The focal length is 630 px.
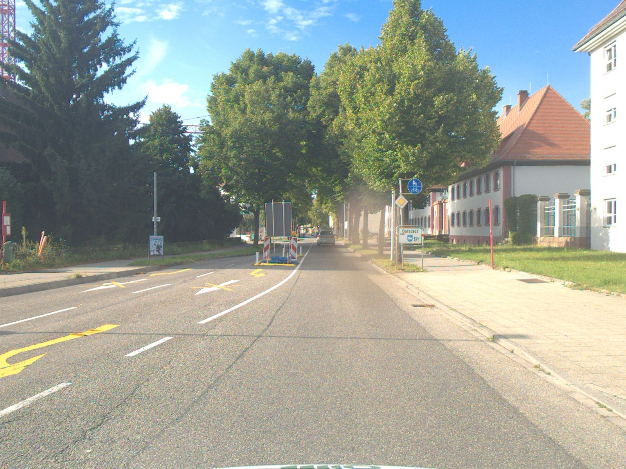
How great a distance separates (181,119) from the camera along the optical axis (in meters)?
60.2

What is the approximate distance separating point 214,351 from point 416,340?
301 cm

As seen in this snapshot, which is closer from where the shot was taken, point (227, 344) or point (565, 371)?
point (565, 371)

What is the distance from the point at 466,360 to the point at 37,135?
3290 centimetres

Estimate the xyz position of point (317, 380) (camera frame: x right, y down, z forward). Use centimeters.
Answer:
(5, 148, 675)

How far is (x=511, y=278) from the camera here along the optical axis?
807 inches

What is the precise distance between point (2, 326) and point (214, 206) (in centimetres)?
5573

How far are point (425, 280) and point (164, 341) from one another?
12665 mm

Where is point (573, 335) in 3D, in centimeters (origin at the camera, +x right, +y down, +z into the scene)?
(392, 145, 961)

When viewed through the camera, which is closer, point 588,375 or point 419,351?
point 588,375

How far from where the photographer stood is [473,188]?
65.5 meters

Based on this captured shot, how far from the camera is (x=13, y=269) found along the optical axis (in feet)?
71.7

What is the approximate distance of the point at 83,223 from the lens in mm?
35633

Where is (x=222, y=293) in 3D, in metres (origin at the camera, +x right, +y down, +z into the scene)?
(-2.32, 1.43, 16.07)

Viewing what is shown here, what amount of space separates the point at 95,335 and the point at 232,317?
113 inches

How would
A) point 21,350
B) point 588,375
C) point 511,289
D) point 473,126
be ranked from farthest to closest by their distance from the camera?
point 473,126, point 511,289, point 21,350, point 588,375

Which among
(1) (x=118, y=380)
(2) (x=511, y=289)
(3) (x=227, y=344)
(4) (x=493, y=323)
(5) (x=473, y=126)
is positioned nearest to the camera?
(1) (x=118, y=380)

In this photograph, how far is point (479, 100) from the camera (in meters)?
25.2

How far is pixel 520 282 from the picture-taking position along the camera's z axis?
19188 millimetres

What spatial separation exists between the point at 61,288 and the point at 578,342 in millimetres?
13687

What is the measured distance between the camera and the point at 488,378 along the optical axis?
272 inches

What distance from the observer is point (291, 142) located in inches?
1912

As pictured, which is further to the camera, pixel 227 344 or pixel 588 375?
pixel 227 344
